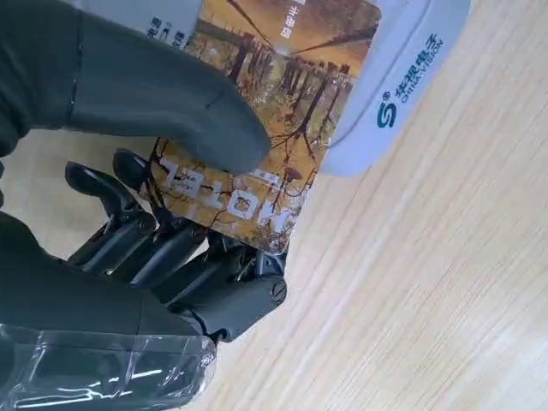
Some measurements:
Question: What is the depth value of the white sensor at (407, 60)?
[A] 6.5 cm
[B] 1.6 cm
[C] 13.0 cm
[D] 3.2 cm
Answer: C

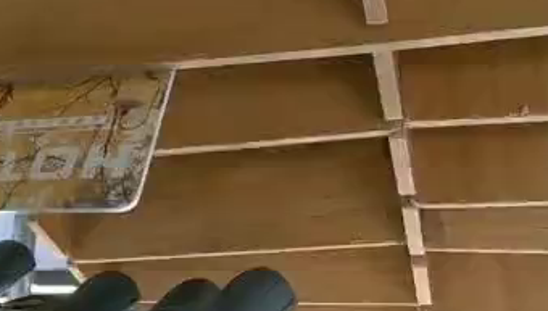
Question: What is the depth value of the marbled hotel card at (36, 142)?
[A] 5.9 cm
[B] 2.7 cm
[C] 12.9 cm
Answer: C

